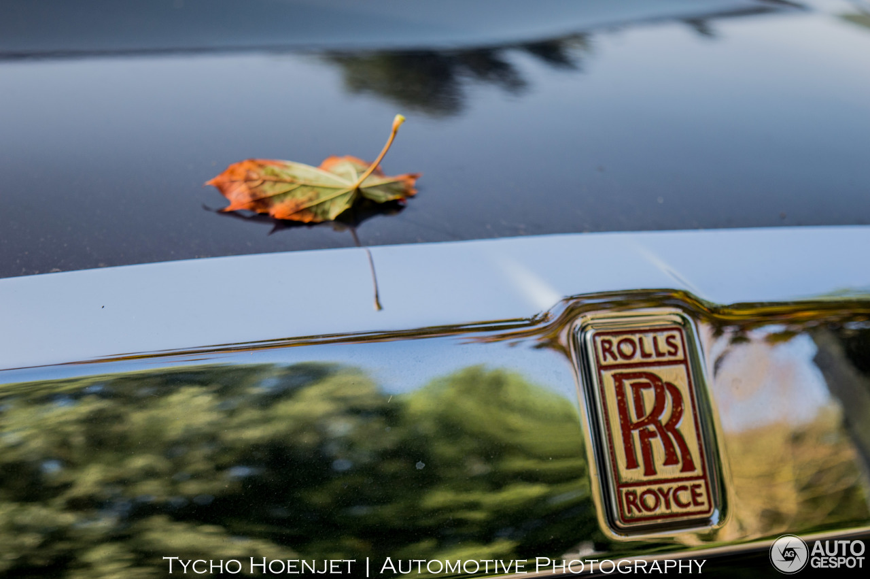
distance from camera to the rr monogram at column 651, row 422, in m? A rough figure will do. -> 0.22 m.
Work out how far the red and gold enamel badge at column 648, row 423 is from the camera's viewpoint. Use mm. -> 222 mm.
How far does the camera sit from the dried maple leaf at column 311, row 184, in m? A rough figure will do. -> 0.26 m.
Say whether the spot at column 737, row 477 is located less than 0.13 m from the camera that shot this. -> No.
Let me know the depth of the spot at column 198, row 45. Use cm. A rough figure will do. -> 34 cm.
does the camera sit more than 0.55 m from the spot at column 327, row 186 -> No.
